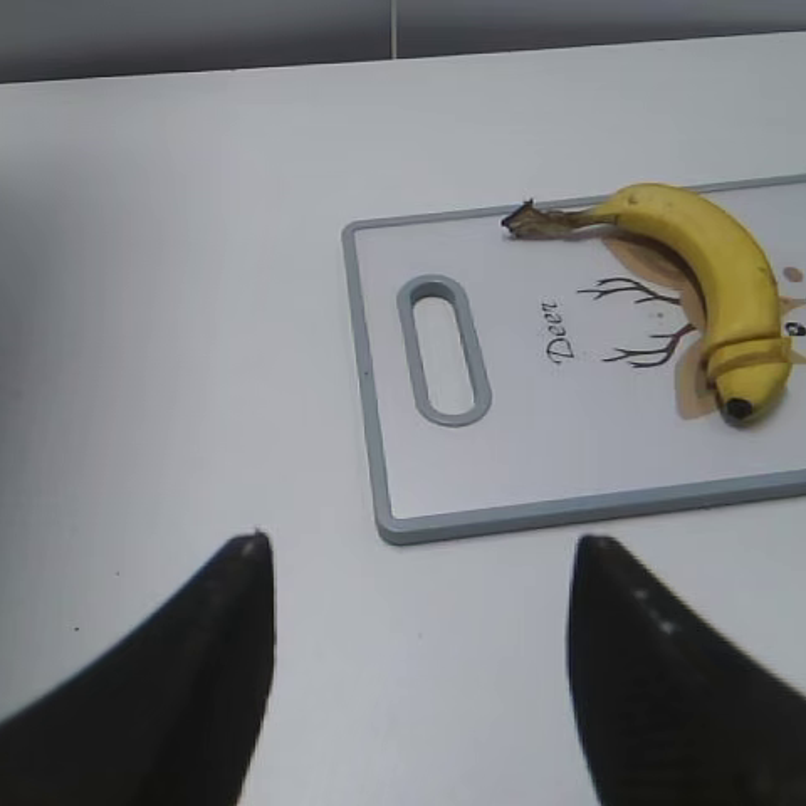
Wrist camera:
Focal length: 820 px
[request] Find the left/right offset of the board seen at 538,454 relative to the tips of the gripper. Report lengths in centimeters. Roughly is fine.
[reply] 6 right
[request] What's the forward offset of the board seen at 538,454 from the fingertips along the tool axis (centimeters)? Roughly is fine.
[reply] 27
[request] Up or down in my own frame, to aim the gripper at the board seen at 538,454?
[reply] down
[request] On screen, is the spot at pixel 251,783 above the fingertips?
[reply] no
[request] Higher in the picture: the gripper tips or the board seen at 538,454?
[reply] the board seen at 538,454
